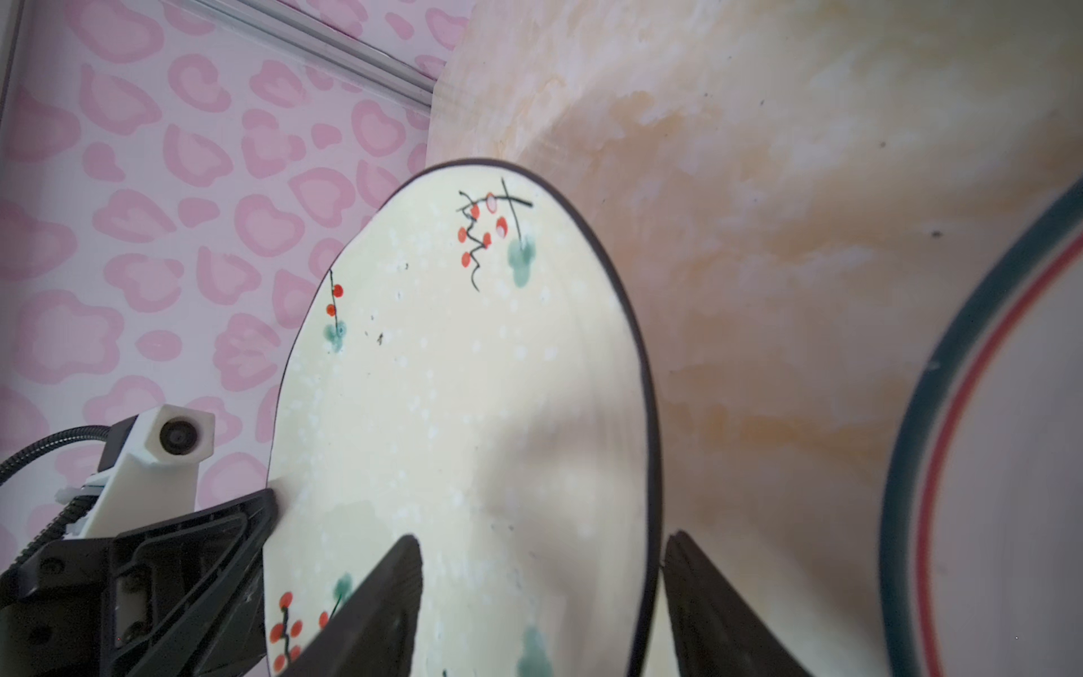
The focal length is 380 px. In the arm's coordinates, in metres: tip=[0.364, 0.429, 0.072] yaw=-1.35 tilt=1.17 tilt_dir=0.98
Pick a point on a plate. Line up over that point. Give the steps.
Plate: at (468, 417)
Spot straight below the gripper: (691, 529)
Offset right in the image ~ -0.055 m
Offset up in the image ~ 0.036 m
Image right, in the arm's axes = (cos(yaw), sin(yaw)) = (cos(-1.35), sin(-1.35)) = (0.219, -0.976)
Image up, in the arm's axes = (-sin(yaw), cos(yaw)) = (0.976, 0.219)
Move = offset right * image right + offset up * image up = -0.055 * (0.219, -0.976) + 0.036 * (0.976, 0.219) = (0.023, 0.062) m
Target = tip + move = (0.364, 0.429) + (0.023, 0.062) = (0.387, 0.491) m
Length of the move = sqrt(0.023**2 + 0.062**2) = 0.066 m
Already lined up (within 0.02 m)? 0.066 >= 0.02, so no
